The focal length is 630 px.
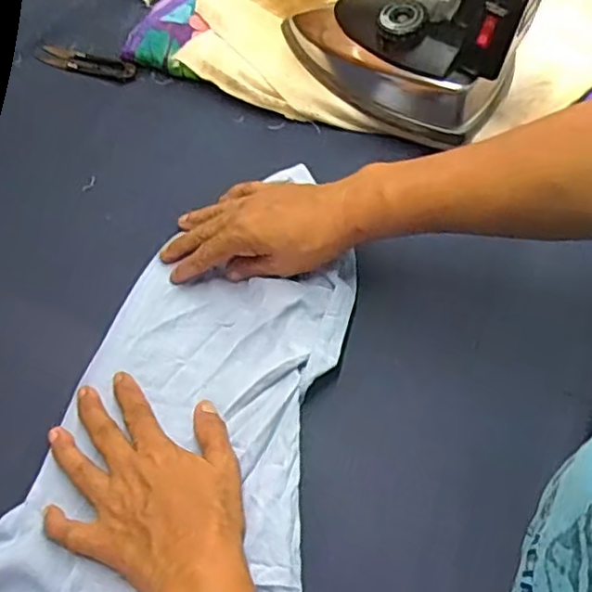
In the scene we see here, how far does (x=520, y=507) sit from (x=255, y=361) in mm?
193

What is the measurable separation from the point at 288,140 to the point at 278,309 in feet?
0.549

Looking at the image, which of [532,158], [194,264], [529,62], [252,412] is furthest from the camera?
[529,62]

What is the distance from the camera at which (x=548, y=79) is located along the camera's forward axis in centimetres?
50.0

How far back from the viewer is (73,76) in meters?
0.578

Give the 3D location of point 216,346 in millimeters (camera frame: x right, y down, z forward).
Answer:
(-55, 35, 440)

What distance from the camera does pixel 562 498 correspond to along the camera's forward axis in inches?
11.18

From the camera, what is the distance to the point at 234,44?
55.6 cm

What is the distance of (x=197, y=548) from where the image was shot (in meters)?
0.333

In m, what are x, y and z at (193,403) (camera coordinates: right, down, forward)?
(-0.069, 0.072, 0.425)

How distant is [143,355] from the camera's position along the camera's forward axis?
442 millimetres

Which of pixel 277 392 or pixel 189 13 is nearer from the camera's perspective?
pixel 277 392

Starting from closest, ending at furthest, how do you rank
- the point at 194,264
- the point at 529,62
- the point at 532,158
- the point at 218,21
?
the point at 532,158 → the point at 194,264 → the point at 529,62 → the point at 218,21

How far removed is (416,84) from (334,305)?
0.592ft

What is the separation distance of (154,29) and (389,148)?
24.3 cm

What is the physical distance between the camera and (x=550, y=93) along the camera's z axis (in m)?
0.495

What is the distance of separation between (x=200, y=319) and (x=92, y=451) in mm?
114

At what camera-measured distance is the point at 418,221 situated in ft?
1.256

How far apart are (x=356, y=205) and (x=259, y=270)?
0.089 m

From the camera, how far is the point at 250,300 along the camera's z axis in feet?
1.468

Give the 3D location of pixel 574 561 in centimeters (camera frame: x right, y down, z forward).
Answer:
(11.5, 11.0, 26.0)

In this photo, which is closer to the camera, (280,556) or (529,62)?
(280,556)

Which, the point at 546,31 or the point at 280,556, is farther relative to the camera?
the point at 546,31
